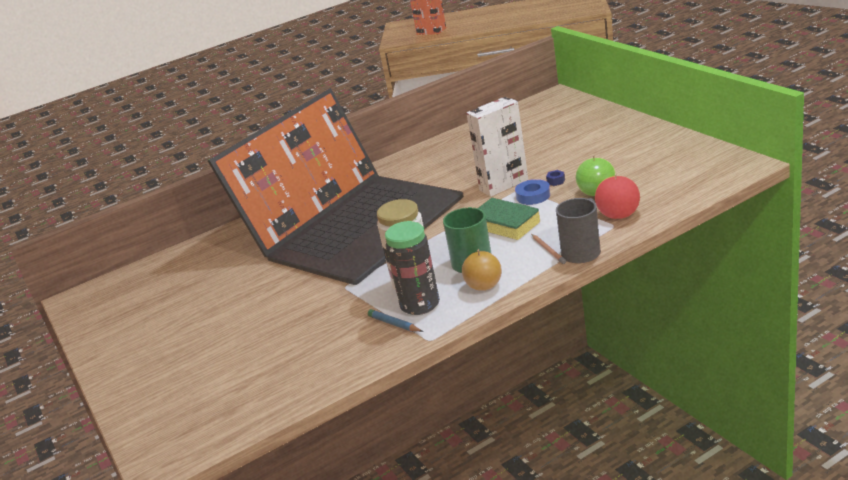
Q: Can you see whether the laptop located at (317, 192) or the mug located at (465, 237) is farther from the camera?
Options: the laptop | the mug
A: the laptop
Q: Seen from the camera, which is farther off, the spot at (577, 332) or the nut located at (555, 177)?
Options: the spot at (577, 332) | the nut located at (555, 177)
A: the spot at (577, 332)
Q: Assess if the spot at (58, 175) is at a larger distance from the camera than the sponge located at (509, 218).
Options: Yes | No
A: Yes
